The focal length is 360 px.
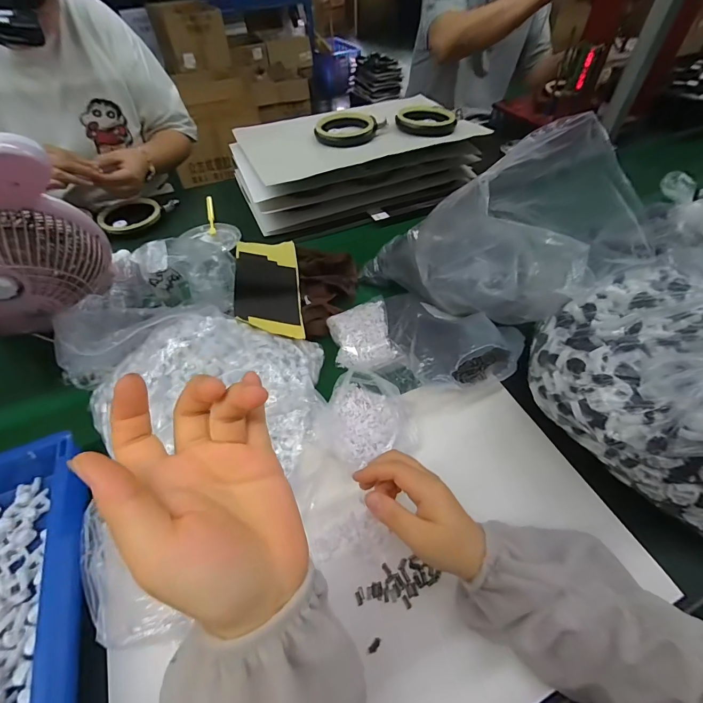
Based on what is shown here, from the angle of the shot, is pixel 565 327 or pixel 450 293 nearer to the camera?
pixel 565 327

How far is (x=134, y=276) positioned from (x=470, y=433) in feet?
1.74

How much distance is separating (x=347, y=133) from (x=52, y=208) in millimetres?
564

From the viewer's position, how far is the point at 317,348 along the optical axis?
524 mm

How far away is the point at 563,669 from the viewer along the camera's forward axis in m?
0.28

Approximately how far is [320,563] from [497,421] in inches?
10.66

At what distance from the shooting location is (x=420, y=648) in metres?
0.33

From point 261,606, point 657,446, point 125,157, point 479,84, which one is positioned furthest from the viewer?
point 479,84

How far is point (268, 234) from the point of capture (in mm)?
723

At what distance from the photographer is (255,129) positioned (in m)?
0.82

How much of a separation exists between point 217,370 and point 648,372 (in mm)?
435

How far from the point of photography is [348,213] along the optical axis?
76.5 centimetres

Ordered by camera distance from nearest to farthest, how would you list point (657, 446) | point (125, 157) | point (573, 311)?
point (657, 446), point (573, 311), point (125, 157)

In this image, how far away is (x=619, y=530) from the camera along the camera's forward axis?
0.38 meters

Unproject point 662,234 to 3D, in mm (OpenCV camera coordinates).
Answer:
(418, -157, 482)

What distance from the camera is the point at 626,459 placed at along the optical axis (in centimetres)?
35.0

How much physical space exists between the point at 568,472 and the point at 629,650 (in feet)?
0.58

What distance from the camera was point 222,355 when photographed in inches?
17.07

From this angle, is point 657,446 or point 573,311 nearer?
point 657,446

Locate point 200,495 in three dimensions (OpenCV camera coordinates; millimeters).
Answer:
(-77, 74, 183)

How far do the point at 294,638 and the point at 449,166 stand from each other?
34.26 inches

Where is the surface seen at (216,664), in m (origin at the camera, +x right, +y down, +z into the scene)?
(-0.062, 0.144, 0.164)
